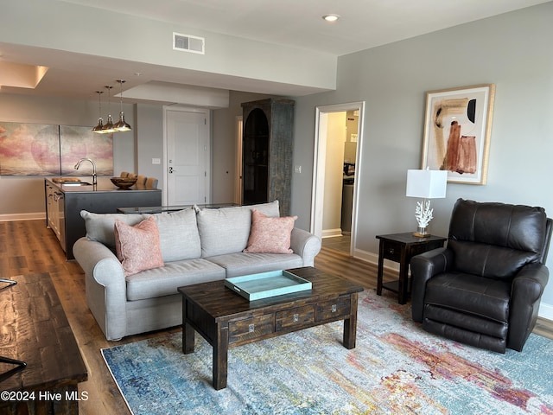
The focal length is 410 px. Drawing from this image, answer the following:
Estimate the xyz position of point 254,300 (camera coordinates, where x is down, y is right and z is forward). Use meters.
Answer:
(0.58, -0.14, 2.53)

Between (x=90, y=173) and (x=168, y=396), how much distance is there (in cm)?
684

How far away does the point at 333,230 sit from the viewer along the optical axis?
6.95 metres

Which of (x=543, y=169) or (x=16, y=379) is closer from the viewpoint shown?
(x=16, y=379)

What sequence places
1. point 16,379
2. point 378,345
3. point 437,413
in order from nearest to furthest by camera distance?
point 16,379
point 437,413
point 378,345

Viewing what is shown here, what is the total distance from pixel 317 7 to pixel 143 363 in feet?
10.9

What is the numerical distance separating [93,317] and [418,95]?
159 inches

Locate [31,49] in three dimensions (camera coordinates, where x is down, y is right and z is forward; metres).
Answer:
(-1.48, -2.29, 3.83)

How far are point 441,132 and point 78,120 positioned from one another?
6747mm

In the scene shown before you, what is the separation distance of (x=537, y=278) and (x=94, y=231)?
11.1ft

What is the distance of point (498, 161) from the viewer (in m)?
3.96

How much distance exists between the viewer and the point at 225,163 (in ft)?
29.3

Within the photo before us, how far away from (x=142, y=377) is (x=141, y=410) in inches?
13.3

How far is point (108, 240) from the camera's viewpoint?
3.38m

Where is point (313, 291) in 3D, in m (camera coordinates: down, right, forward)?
(0.56, 0.25, 2.74)

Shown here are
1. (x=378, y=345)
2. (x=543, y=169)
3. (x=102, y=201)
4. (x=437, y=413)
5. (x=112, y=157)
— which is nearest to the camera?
(x=437, y=413)

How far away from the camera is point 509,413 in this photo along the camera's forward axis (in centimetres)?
226

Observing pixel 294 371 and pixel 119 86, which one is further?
pixel 119 86

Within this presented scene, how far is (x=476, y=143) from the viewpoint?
13.5ft

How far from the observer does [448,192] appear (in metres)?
4.41

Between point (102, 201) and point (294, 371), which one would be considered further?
point (102, 201)

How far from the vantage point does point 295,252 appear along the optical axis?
12.7 ft

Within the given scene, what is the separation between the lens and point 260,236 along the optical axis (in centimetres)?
386
